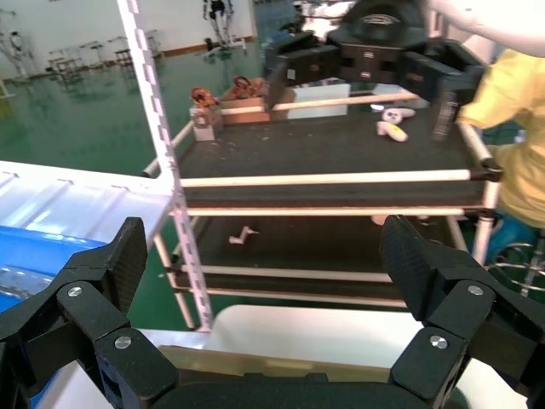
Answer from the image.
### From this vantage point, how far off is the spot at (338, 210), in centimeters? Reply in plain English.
Along the camera's viewing axis, the spot at (338, 210) is 114.7 cm out.

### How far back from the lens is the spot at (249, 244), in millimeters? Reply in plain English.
The estimated depth of the spot at (249, 244) from the camera is 1603 mm.

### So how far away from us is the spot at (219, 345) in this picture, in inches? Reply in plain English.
Seen from the camera, the spot at (219, 345) lies at a depth of 28.9 in.

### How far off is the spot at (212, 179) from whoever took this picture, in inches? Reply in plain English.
The spot at (212, 179) appears at a camera distance of 46.9 in.

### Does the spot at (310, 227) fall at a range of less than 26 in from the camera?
no

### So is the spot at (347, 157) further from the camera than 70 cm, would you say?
yes

